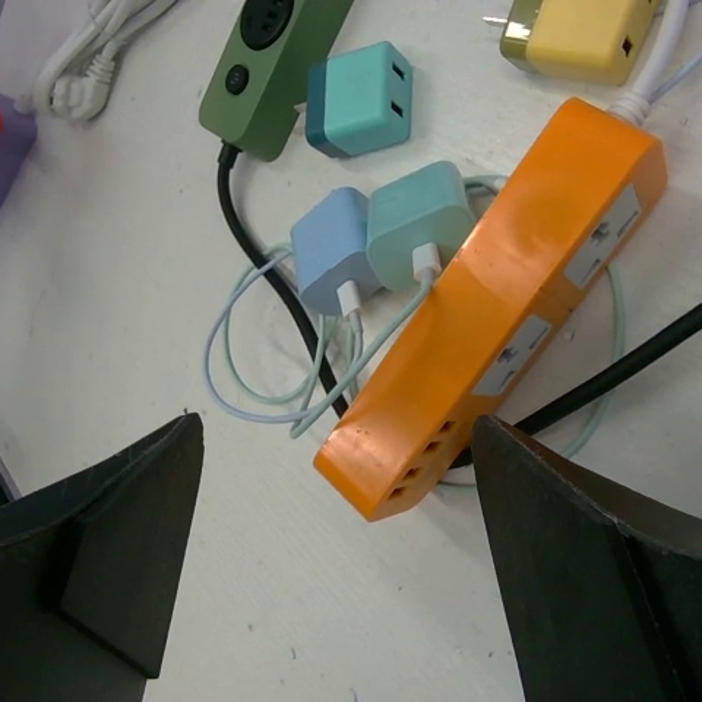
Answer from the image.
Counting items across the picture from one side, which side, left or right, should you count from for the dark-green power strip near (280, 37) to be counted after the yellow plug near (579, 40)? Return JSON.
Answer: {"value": "right"}
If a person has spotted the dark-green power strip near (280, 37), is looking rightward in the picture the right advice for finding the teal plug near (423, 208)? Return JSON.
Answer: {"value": "yes"}
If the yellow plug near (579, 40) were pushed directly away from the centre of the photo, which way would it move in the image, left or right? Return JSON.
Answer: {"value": "right"}
